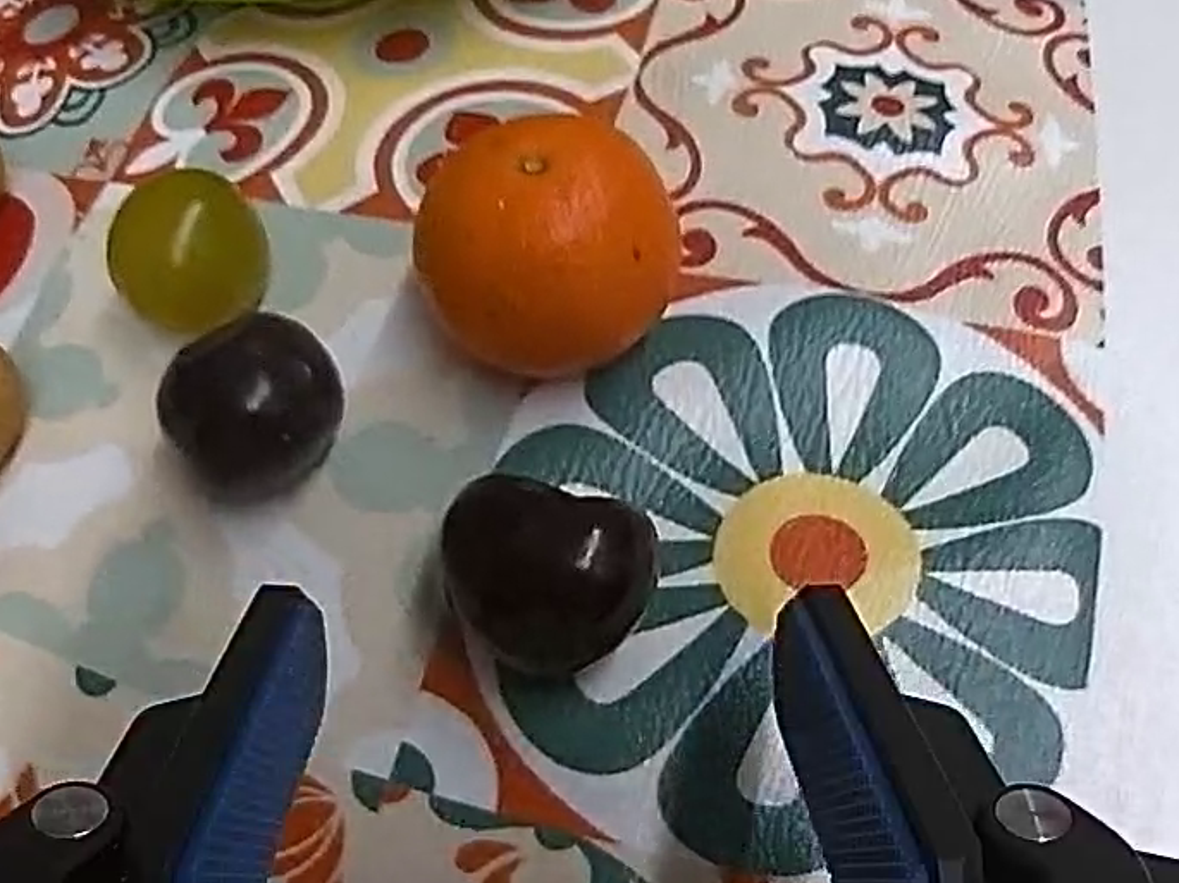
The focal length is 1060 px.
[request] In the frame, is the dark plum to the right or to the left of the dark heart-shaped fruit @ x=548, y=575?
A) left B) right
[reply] A)
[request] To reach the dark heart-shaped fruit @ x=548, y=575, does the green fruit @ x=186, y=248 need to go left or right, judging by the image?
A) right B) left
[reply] A)
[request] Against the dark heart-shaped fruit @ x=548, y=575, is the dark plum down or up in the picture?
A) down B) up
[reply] B)
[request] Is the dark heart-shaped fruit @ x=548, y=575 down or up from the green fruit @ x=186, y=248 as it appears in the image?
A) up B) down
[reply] B)
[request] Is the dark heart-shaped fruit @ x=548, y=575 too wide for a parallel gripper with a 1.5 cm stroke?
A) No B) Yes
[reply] B)
